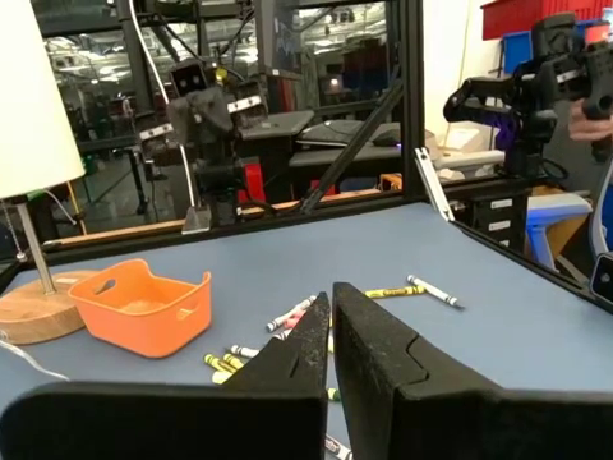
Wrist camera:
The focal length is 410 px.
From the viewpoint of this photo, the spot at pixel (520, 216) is 33.4 in away.
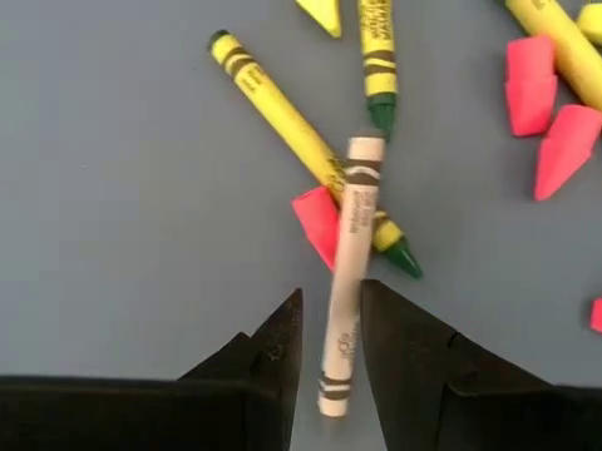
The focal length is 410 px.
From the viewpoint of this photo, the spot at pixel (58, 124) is 5.2 in away.
